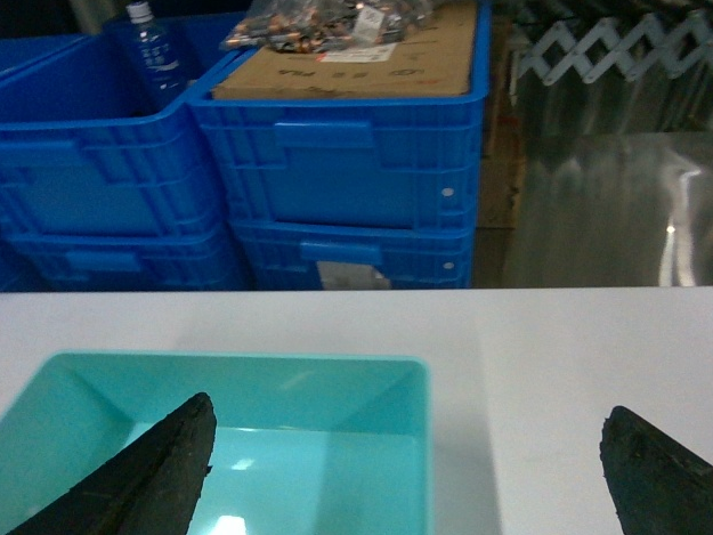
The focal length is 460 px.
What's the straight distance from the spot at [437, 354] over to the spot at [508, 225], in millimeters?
Looks like 636 mm.

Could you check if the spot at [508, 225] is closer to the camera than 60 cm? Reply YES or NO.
NO

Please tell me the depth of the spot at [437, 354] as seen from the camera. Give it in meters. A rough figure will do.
0.47 m or so.

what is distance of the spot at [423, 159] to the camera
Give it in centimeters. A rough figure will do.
About 47 cm from the camera.

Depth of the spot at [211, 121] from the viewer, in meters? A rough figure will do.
I'd estimate 0.50 m.

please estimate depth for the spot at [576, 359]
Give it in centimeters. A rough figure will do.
About 44 cm from the camera.

